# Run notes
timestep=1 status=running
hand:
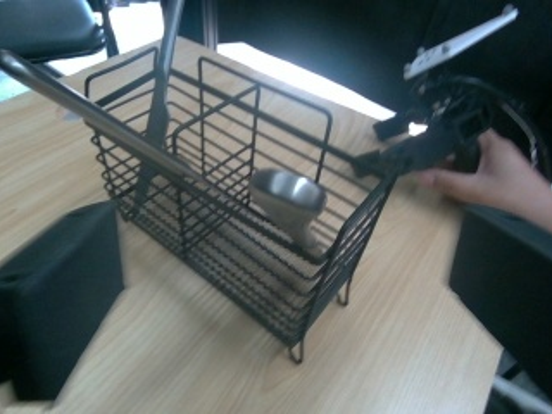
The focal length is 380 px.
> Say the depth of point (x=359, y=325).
297 millimetres.
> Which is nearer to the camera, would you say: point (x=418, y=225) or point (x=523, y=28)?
Point (x=418, y=225).
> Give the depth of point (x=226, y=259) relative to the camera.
325 millimetres.
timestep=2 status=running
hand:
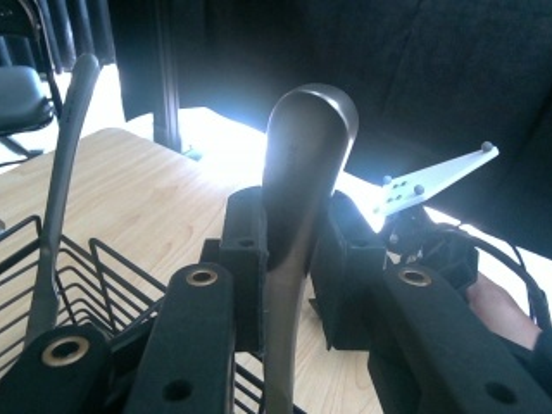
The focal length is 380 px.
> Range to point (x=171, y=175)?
480 millimetres.
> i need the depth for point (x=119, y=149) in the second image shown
513 millimetres.
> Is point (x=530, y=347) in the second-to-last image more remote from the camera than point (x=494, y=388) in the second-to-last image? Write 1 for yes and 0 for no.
0
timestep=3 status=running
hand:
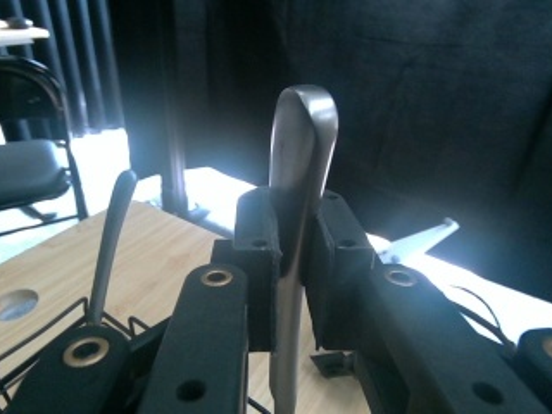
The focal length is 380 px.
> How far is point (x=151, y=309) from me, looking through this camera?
428 millimetres.
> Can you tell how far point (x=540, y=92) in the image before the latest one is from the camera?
897 millimetres.
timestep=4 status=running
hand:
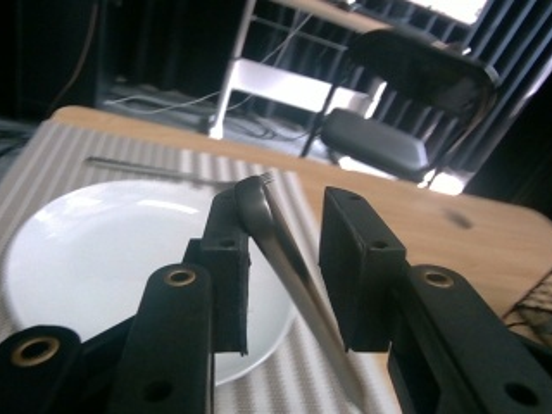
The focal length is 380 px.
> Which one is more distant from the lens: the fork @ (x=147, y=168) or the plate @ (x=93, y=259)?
The fork.
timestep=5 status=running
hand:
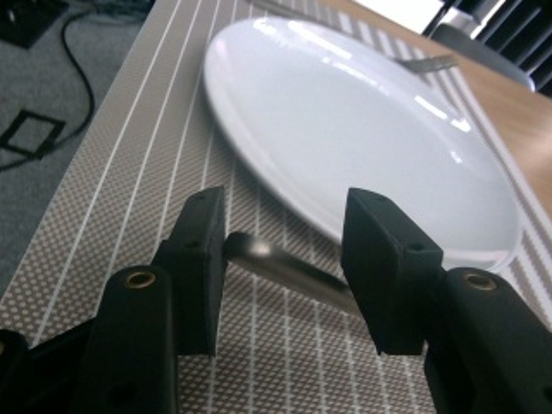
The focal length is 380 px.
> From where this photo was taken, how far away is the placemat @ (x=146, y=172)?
155 millimetres.
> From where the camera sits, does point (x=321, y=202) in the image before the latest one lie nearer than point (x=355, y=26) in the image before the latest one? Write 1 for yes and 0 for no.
1
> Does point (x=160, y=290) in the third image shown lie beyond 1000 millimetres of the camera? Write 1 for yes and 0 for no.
0
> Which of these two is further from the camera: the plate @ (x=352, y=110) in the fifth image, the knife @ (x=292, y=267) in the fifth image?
The plate.
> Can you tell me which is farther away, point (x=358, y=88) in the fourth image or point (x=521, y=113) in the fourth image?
Point (x=358, y=88) in the fourth image.
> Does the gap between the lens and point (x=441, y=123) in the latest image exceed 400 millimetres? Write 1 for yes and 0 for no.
0
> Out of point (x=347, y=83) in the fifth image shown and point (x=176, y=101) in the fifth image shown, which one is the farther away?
Point (x=347, y=83) in the fifth image shown.
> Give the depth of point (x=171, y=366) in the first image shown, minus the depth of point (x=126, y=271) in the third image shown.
-218 millimetres.
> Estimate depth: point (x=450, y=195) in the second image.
1131 millimetres.
